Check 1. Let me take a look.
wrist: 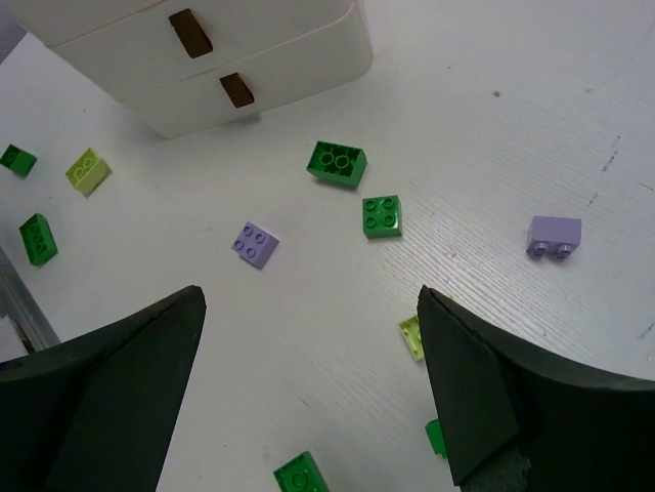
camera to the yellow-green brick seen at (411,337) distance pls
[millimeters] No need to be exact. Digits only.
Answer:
327
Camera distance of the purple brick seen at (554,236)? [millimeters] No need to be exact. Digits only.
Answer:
289
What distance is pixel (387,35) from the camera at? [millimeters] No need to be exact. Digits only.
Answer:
425
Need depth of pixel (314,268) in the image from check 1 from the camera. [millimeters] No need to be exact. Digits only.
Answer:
376
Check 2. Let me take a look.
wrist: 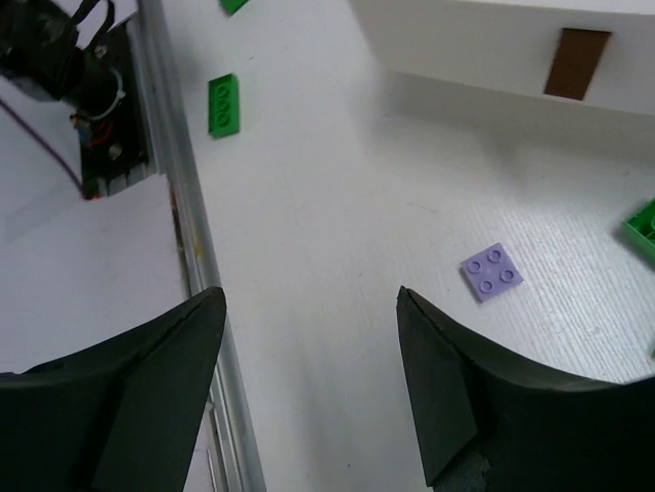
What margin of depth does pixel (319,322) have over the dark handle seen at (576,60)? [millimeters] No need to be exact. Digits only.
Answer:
156
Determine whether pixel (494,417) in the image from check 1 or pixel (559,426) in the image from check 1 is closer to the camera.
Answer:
pixel (559,426) in the image from check 1
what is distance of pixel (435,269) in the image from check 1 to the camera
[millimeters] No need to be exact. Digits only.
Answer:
341
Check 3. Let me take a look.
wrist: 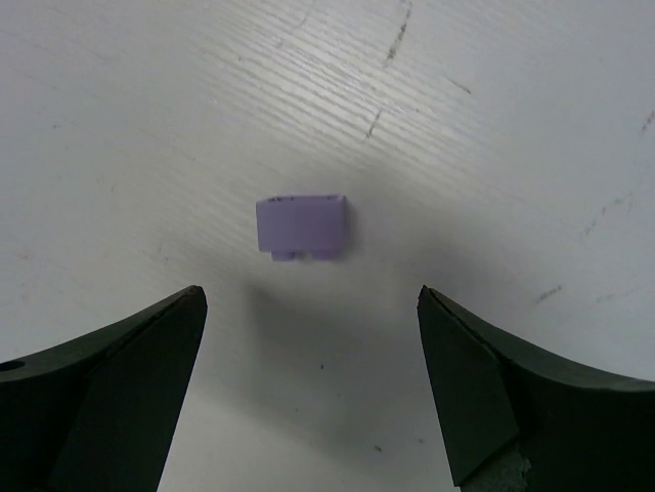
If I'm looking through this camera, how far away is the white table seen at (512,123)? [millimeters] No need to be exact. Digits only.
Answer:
165
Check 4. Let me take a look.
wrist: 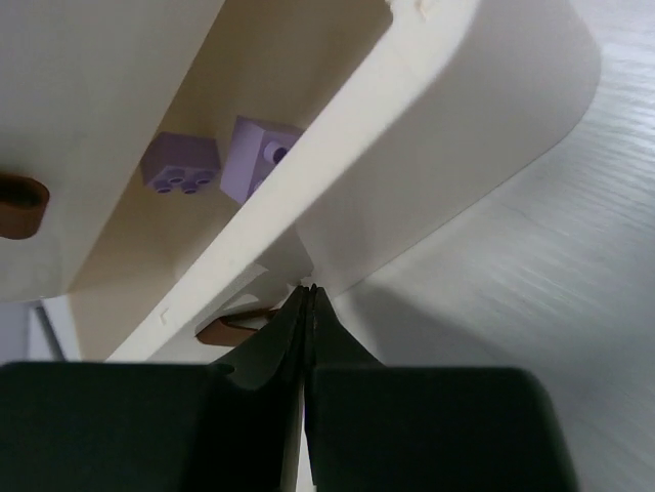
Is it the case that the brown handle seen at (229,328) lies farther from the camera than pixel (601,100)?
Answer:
Yes.
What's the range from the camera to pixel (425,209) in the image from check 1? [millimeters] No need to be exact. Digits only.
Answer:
358
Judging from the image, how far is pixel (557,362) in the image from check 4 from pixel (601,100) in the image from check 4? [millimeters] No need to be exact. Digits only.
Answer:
77
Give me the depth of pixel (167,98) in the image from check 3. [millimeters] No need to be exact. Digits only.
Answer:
177
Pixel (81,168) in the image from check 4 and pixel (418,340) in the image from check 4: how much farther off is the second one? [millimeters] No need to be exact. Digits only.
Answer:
22
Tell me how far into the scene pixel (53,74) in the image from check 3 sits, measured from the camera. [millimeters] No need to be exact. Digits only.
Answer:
180
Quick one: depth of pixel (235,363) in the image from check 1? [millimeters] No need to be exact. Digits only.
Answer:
374
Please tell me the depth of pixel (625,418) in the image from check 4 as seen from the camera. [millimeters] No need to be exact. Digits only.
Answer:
112
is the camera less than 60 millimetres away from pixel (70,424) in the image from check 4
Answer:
Yes.
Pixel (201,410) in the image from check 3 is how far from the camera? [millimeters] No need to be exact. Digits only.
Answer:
208
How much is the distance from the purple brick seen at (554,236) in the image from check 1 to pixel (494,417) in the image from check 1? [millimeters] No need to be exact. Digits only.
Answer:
247
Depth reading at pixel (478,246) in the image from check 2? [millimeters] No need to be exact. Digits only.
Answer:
308
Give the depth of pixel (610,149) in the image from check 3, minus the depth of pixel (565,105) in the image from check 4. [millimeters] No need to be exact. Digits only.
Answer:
64
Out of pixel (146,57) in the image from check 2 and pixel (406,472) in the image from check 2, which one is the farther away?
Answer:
pixel (146,57) in the image from check 2
